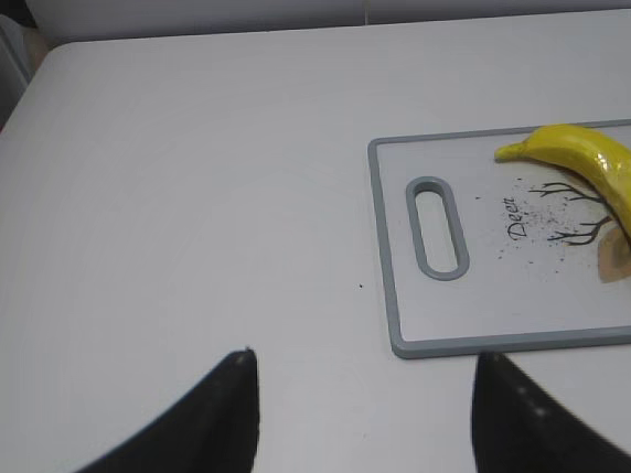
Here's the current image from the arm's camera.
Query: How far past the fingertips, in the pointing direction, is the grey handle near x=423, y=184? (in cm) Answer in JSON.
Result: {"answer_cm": 35.4}
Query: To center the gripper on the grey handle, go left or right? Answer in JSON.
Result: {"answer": "right"}
